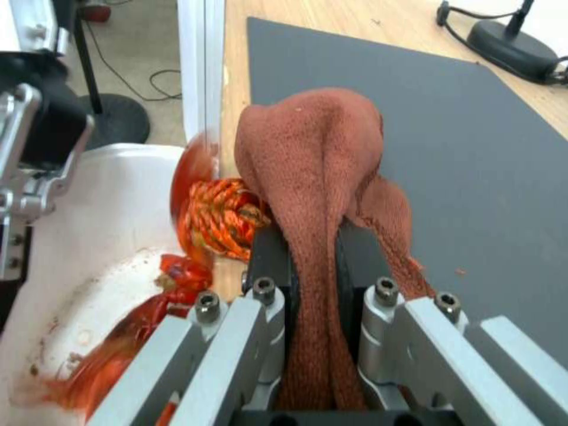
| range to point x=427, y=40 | 49.3 centimetres |
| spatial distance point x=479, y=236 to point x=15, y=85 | 31.5 centimetres |
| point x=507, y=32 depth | 52.4 centimetres |
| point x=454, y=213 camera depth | 23.7 centimetres |
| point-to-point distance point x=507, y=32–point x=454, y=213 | 46.4 centimetres |
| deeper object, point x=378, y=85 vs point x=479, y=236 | point x=378, y=85 |
